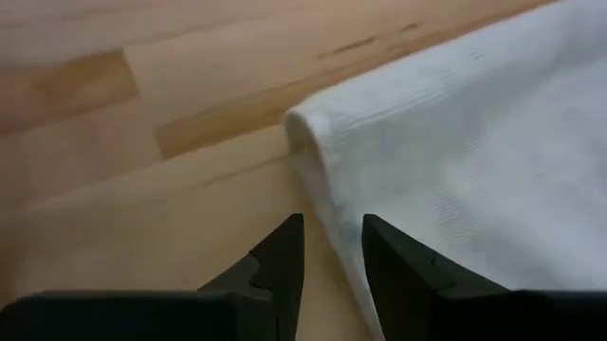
Q1. How far off is the spot at (405, 54) from whoever took this picture?
A1. 0.146 m

Q2. Camera-to-spot at (40, 208) range?
A2. 0.103 m

Q3. Let me know the depth of the spot at (286, 103).
A3. 0.129 m

Q4. So how much further back is the spot at (535, 147) than the spot at (199, 278), then?
A4. 0.039 m

Q5. If I drew a straight line from the spot at (4, 152) to the spot at (405, 54), how long would it be?
A5. 0.163 m

Q6. Give me the range from the camera to the spot at (4, 152).
A6. 0.102 m

Q7. Along the viewing direction, how far away is the spot at (441, 118)?
A7. 0.134 m

